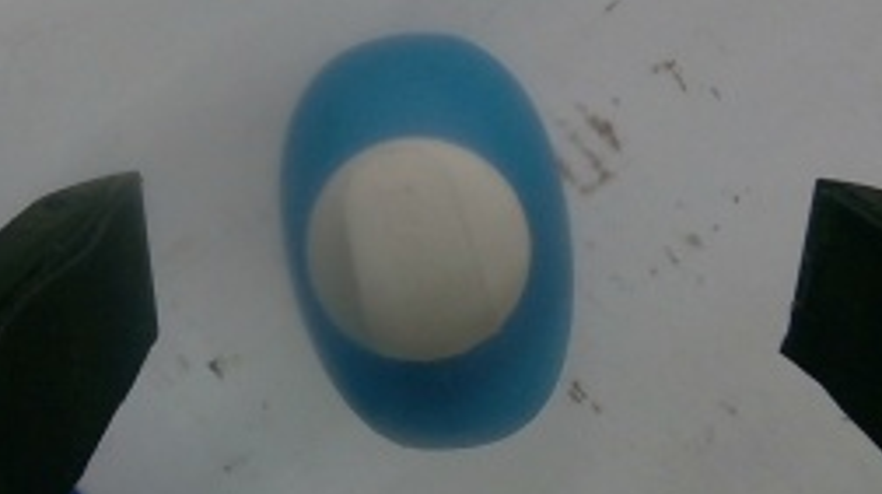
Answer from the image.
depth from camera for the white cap 10.9 cm
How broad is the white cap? 3.2 cm
